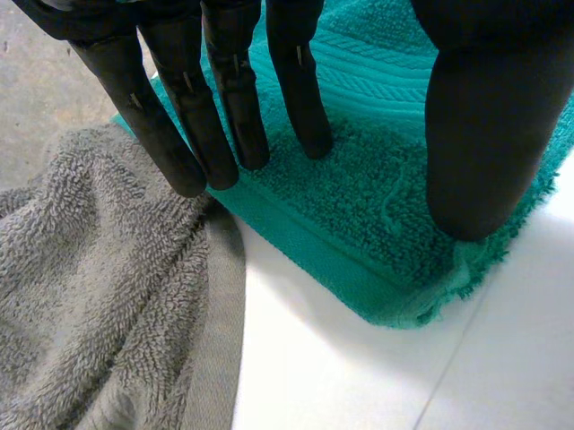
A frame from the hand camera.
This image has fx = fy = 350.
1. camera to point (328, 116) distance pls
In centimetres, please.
Depth: 15.5 centimeters.
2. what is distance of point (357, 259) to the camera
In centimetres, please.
I'd estimate 12.0 centimeters.
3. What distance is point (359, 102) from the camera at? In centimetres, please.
About 15.2 centimeters from the camera.
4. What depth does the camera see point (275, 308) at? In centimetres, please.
Roughly 14.2 centimeters from the viewpoint.
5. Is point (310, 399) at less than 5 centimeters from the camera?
No
